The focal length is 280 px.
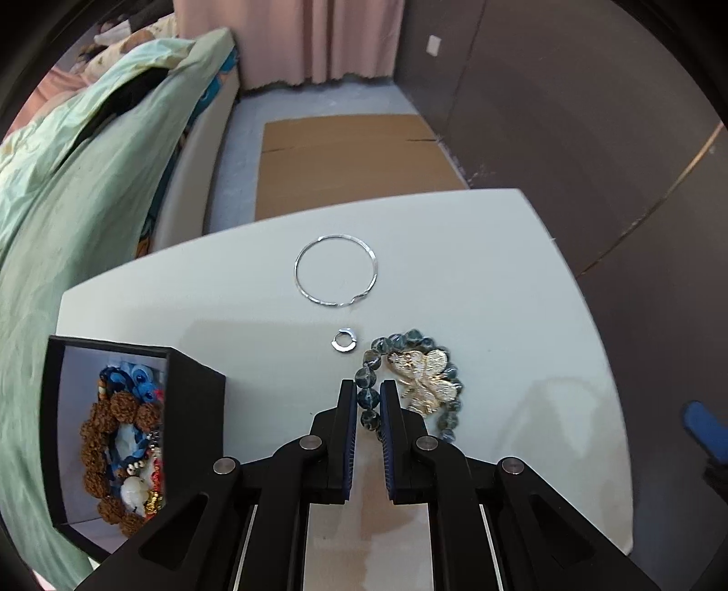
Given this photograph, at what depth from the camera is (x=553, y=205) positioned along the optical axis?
19.81 inches

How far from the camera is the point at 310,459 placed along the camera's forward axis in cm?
7.1

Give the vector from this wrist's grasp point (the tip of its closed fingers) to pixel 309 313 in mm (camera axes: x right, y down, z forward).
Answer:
(-32, -36, 26)

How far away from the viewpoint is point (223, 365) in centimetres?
14.1

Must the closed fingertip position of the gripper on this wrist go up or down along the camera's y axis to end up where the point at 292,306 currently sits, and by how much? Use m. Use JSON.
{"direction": "up", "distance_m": 0.040}

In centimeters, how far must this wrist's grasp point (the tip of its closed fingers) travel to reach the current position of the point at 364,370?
1.3

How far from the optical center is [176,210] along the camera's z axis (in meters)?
0.421

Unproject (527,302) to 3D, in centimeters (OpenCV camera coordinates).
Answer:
(10.9, -0.9, 16.8)

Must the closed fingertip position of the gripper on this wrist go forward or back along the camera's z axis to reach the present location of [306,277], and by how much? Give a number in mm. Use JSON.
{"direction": "forward", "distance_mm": 34}

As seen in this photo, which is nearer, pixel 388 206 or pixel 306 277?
pixel 306 277

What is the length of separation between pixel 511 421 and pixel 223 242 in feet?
0.708

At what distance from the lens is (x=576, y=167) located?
39.8 cm

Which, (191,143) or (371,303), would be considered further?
(191,143)

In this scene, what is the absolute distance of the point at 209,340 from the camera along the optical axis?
145mm

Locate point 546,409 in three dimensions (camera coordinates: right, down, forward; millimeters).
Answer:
(113, 58, 142)

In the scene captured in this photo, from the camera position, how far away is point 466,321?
16.1 centimetres

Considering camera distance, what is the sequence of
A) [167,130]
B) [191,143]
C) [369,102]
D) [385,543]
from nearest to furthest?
[385,543]
[167,130]
[191,143]
[369,102]

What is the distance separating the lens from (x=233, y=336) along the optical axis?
0.148m

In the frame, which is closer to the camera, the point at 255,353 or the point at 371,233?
the point at 255,353

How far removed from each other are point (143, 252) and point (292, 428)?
0.414 m

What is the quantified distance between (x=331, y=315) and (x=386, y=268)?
0.045 metres

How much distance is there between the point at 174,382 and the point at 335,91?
1506 mm

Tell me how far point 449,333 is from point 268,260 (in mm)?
119

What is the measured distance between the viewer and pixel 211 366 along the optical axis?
0.140 metres

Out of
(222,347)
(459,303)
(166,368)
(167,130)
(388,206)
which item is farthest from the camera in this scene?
(167,130)

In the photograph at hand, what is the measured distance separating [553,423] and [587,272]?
0.489m

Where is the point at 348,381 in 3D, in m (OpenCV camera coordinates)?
(-0.008, 0.028, 0.118)
